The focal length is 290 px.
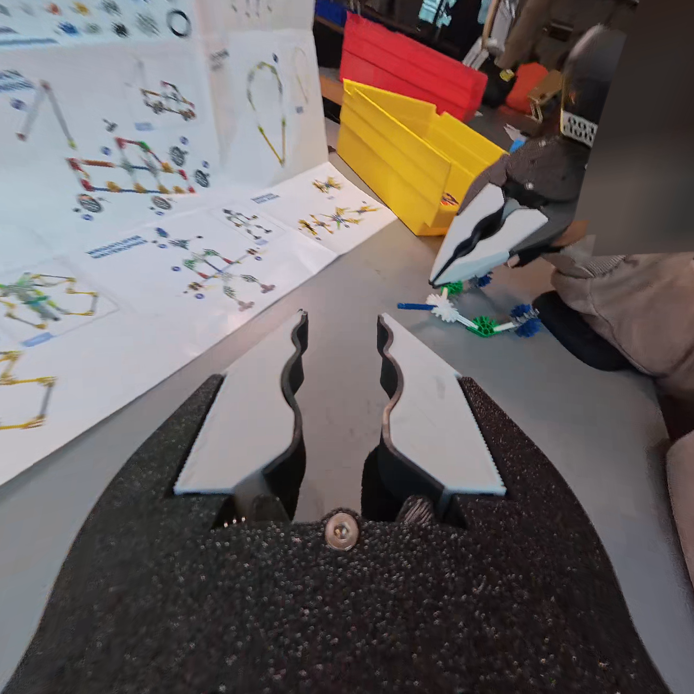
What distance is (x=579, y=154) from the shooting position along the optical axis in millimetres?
241

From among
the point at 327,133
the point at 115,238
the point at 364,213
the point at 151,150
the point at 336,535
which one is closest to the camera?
the point at 336,535

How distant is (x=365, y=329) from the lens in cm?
27.3

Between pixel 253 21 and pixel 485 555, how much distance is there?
1.496 feet

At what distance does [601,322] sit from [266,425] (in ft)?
1.412

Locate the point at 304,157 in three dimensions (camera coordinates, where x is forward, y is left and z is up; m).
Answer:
(0.415, 0.061, 0.271)

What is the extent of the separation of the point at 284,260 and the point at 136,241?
12.9 cm

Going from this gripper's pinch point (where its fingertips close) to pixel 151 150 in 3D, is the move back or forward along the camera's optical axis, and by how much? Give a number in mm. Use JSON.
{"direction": "forward", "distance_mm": 126}

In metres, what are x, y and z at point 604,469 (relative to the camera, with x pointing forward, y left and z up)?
(0.250, -0.222, -0.105)

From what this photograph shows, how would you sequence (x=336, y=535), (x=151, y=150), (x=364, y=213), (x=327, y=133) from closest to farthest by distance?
1. (x=336, y=535)
2. (x=151, y=150)
3. (x=364, y=213)
4. (x=327, y=133)

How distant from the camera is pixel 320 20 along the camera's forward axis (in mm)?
2253

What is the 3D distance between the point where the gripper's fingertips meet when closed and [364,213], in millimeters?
324

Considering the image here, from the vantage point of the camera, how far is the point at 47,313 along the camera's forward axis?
7.59 inches

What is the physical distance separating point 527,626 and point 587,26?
20.191ft

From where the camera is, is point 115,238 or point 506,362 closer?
point 115,238

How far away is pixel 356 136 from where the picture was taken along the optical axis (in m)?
0.479

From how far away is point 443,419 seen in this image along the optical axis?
0.261 feet

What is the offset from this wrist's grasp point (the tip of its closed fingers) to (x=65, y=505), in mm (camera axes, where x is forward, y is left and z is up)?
(-14, 134, -90)

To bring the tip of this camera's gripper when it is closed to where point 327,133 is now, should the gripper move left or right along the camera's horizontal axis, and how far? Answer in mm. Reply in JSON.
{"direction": "left", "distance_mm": 40}

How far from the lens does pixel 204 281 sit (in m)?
0.253

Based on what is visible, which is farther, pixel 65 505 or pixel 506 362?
pixel 506 362

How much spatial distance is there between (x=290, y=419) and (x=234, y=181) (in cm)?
37.3

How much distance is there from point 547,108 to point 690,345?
3.153 metres

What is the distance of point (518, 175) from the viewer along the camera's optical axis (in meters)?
0.254

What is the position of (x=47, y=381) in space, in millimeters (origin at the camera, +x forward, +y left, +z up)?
(168, 172, -20)

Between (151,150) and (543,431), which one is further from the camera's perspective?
(151,150)

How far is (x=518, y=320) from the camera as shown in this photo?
0.324 metres
